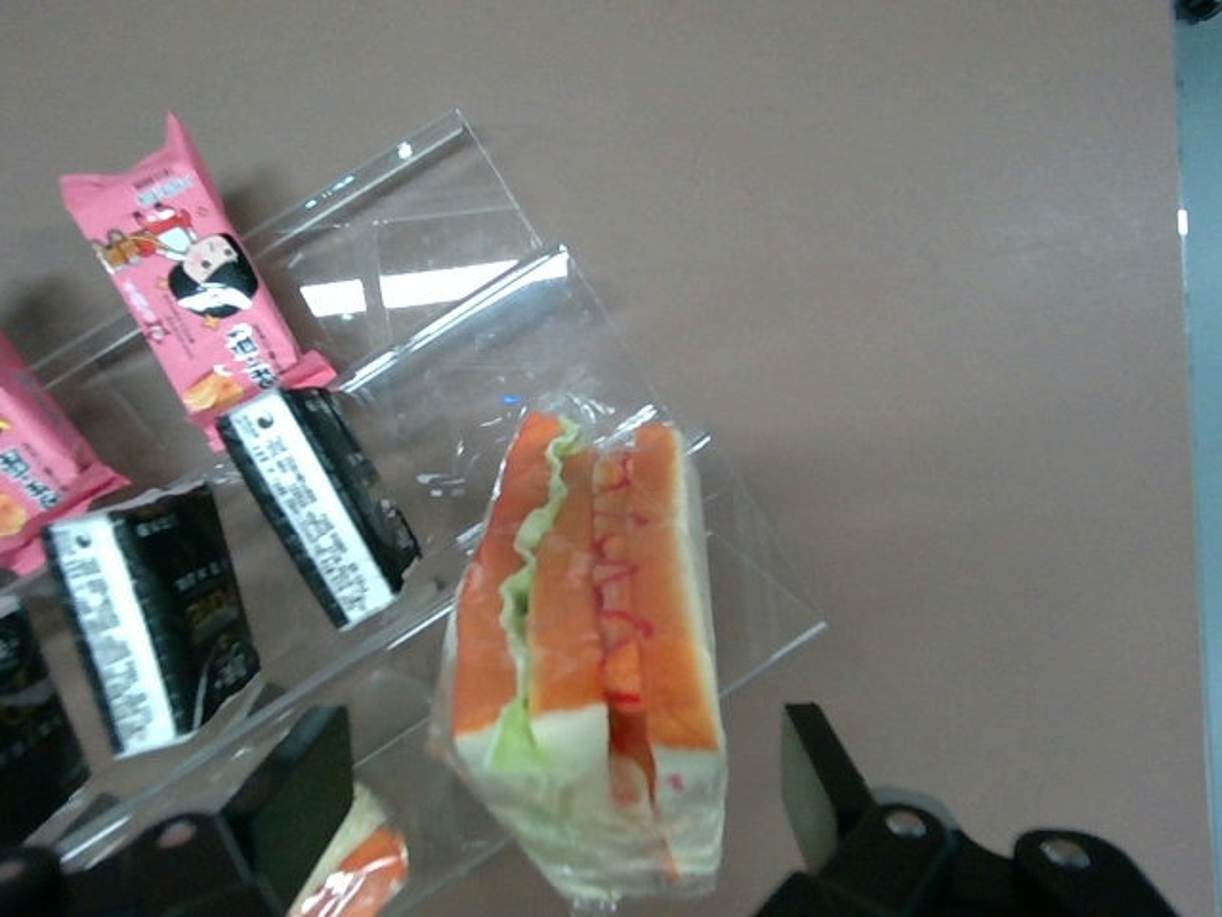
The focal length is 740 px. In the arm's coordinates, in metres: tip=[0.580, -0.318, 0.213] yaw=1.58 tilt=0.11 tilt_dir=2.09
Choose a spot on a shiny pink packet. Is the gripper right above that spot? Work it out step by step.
Shiny pink packet: pixel (155, 224)
Where the gripper would land: (573, 712)
Error right in the image: about -0.153 m
Error up in the image: about 0.137 m
Image right, in the arm's axes = (cos(yaw), sin(yaw)) = (cos(1.58), sin(1.58)) = (-0.009, 1.000)
Image up, in the arm's axes = (-sin(yaw), cos(yaw)) = (-1.000, -0.009)
Move = error right * image right + error up * image up = -0.153 * (-0.009, 1.000) + 0.137 * (-1.000, -0.009) = (-0.136, -0.154) m
Goal = tip + move = (0.580, -0.318) + (-0.136, -0.154) = (0.444, -0.472) m
Distance to move = sqrt((-0.136)^2 + (-0.154)^2) = 0.205 m
Lined up (within 0.02 m)? 0.205 >= 0.02, so no
